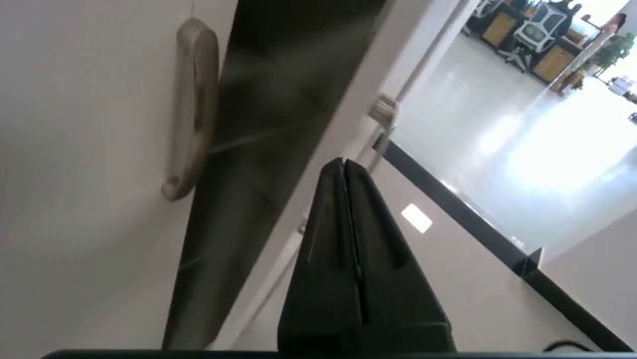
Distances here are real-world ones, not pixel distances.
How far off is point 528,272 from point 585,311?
0.718 feet

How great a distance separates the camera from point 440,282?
1.244m

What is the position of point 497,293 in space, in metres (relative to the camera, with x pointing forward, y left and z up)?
(1.308, -0.726, -0.437)

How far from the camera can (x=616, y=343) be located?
1.153 metres

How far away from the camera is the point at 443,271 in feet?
4.225

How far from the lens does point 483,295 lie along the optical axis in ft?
4.173

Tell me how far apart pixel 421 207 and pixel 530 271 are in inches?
20.04

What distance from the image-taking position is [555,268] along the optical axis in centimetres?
130.2

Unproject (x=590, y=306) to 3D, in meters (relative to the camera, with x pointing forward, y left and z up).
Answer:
(1.209, -1.021, -0.453)

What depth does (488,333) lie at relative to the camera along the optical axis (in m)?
1.153

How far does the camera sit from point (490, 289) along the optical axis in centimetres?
130.6

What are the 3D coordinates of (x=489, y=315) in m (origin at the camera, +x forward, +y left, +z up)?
(1.214, -0.645, -0.488)

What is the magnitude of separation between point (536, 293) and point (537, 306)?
82 millimetres

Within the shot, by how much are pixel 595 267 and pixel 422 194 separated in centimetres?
68.8

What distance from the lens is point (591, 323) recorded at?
120.9 centimetres

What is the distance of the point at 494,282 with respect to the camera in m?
1.343

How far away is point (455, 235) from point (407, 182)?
31.8 cm
